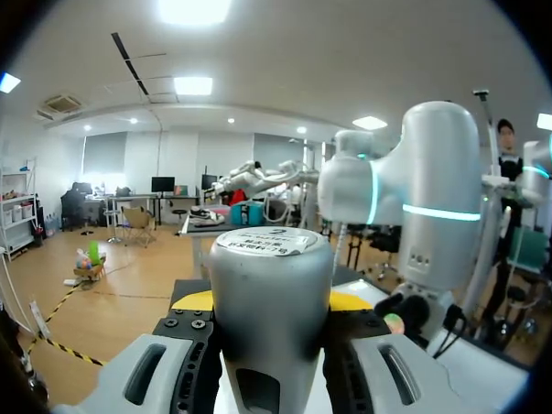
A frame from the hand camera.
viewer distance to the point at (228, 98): 310 cm.
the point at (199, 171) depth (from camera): 464 cm.
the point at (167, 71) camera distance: 186 cm.
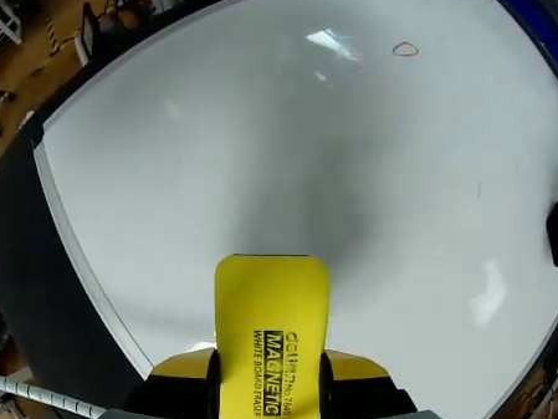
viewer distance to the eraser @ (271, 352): 10 cm.
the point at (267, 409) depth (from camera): 9 cm.
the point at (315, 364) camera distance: 9 cm.
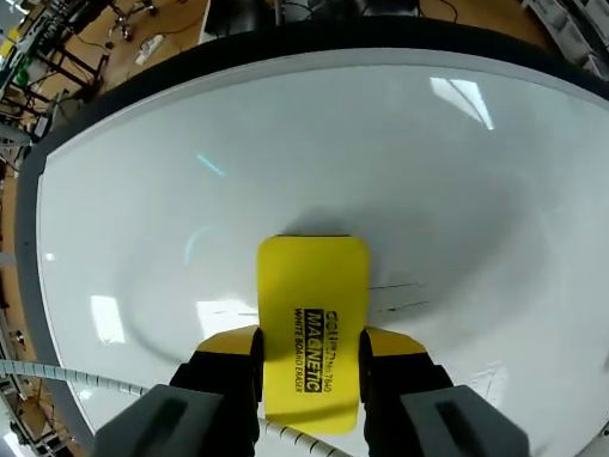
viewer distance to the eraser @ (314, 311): 10 cm.
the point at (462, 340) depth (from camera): 12 cm.
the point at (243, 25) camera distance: 62 cm.
